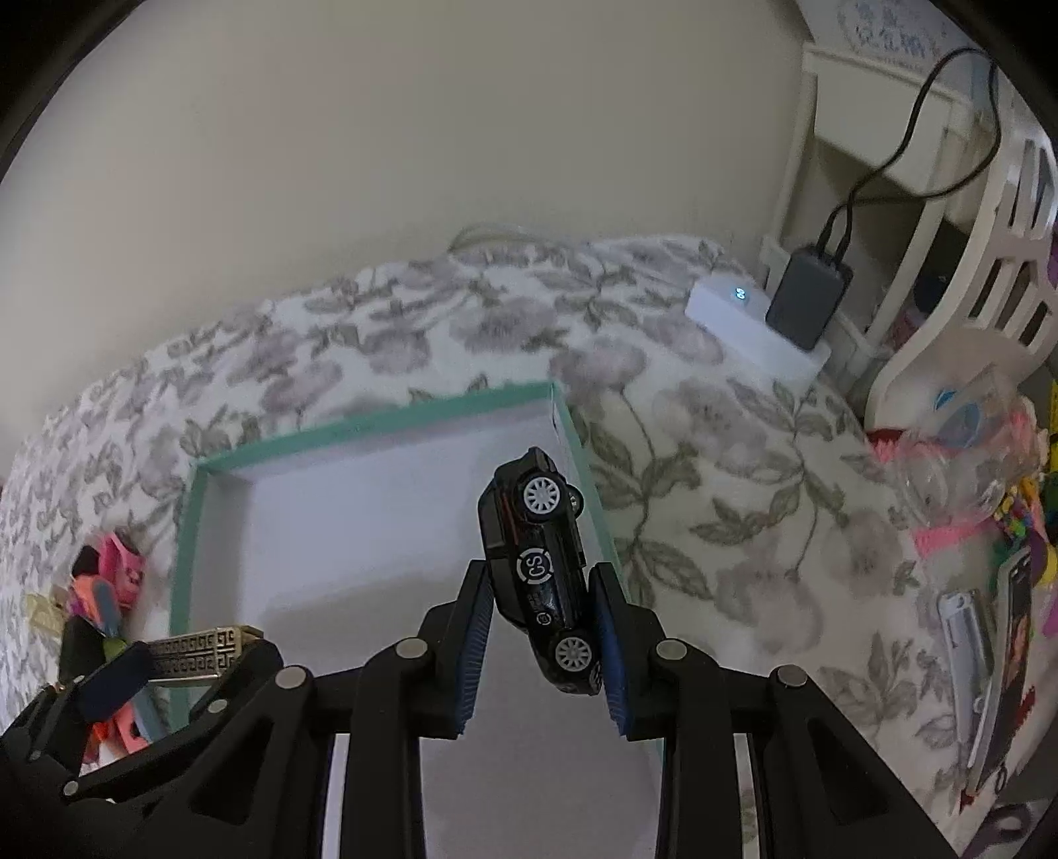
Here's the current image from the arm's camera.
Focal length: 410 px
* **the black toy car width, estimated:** 2.6 cm
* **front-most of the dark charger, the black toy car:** The black toy car
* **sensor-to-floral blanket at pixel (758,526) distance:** 19.9 cm
